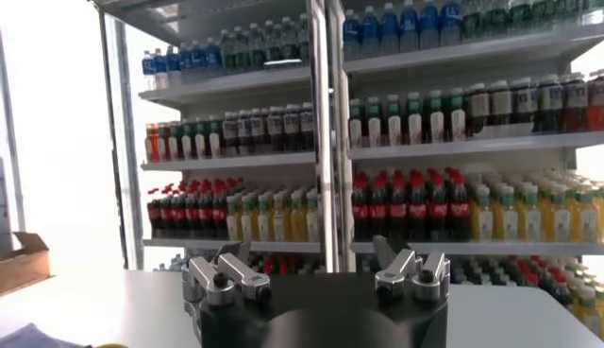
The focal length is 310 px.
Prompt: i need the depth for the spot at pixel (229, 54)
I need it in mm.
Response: 1376 mm

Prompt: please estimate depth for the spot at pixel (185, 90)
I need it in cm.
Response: 146.3 cm

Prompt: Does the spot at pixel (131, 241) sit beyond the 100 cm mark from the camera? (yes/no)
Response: yes

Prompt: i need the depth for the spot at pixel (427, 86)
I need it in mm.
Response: 1400 mm

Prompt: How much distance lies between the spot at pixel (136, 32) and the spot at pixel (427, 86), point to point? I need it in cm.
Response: 198.4 cm

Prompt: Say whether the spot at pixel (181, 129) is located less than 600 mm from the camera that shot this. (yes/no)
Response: no

